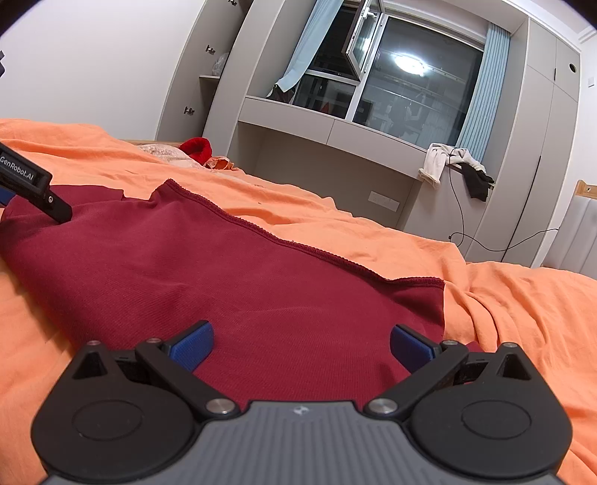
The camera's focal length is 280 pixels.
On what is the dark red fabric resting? The dark red fabric is resting on the orange bedding.
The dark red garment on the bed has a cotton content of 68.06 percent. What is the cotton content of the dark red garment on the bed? 68.06 percent
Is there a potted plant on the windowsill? No, there is not.
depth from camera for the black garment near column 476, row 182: 1.43 meters.
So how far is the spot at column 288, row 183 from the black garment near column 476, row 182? 1.52 meters.
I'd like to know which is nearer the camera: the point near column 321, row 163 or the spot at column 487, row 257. The spot at column 487, row 257.
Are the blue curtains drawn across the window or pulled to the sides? The blue curtains are pulled to the sides of the window.
